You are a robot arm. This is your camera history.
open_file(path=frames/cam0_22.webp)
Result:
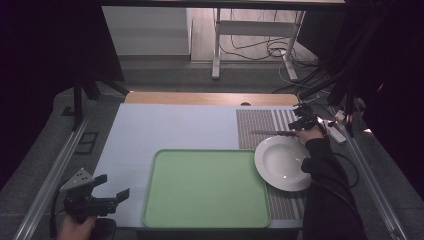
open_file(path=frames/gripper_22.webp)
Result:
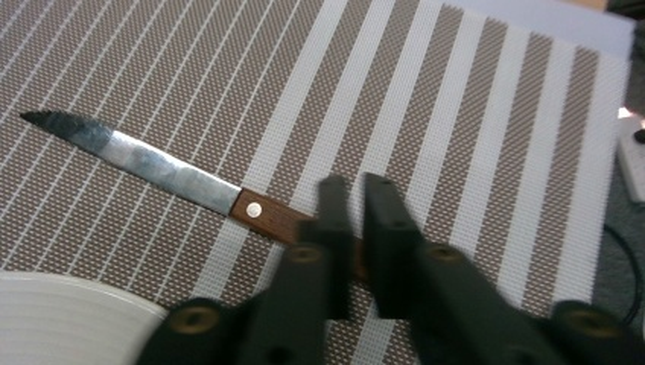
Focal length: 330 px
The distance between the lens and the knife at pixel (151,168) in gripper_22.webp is 5.6 inches.
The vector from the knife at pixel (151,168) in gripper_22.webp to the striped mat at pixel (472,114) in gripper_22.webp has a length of 5.8 inches.
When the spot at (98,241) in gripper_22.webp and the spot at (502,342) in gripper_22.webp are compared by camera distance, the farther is the spot at (98,241) in gripper_22.webp.
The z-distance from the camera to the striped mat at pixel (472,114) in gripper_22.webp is 6.0 inches.
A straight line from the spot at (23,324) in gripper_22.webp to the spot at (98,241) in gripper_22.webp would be 1.7 inches long.
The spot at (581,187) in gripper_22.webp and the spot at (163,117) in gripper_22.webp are 7.5 inches apart.
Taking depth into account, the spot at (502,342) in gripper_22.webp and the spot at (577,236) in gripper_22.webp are 4.9 inches apart.
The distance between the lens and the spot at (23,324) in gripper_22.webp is 3.8 inches.
